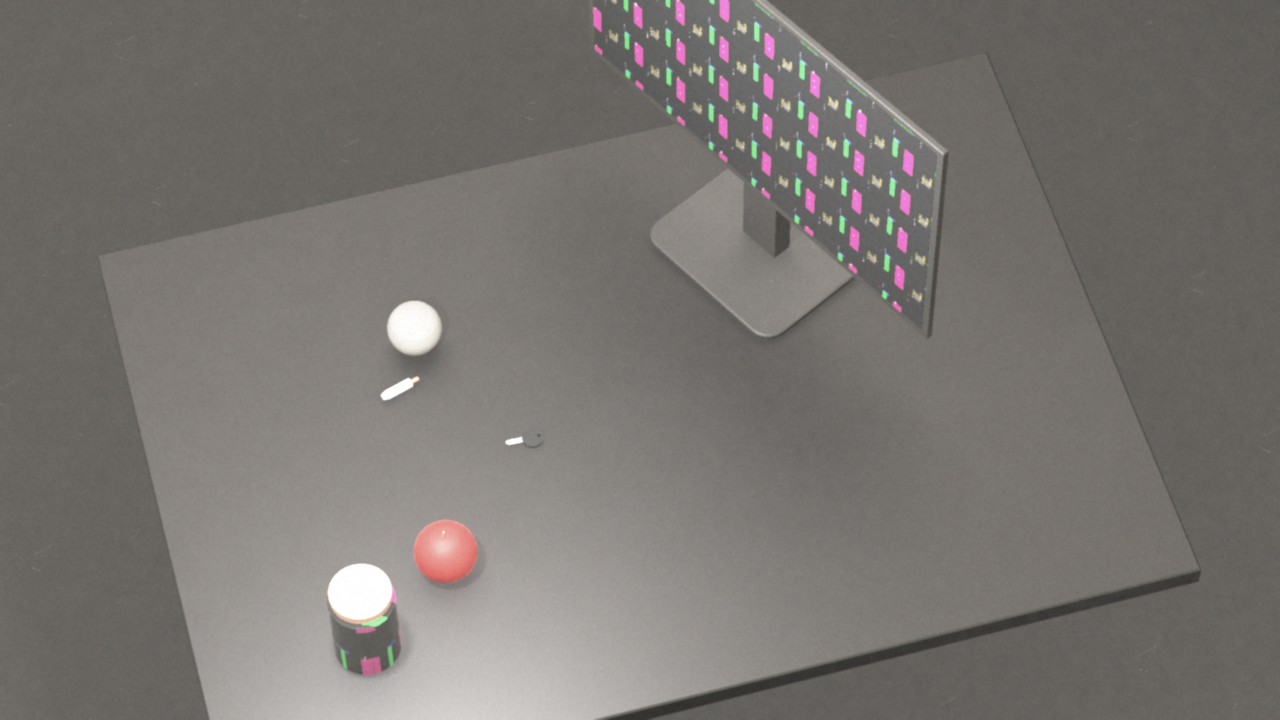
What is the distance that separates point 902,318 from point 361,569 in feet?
2.264

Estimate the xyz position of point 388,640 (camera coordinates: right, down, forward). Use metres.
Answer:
(-0.278, 0.310, 4.208)

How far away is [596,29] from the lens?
14.854ft

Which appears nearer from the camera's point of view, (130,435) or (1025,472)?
(1025,472)

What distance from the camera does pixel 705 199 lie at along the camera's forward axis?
15.085 ft

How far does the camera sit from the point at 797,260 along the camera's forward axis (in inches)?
179.00

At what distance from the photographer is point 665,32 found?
4.387m

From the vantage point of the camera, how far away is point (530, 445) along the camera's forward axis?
173.83 inches

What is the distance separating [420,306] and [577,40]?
1.490 m

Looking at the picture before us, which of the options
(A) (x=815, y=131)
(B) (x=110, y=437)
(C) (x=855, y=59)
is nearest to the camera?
(A) (x=815, y=131)

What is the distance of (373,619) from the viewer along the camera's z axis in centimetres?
415.7

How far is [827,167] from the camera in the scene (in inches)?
168.22

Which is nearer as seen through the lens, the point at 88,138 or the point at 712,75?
the point at 712,75

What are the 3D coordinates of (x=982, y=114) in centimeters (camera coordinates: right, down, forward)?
(42.1, -30.2, 467.6)

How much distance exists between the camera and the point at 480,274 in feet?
14.939

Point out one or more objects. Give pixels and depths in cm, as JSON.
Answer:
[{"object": "monitor", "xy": [787, 160], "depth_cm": 434.1}, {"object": "key", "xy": [529, 438], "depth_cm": 442.1}]

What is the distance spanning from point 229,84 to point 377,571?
181.3 cm

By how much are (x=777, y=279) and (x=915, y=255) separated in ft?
1.084
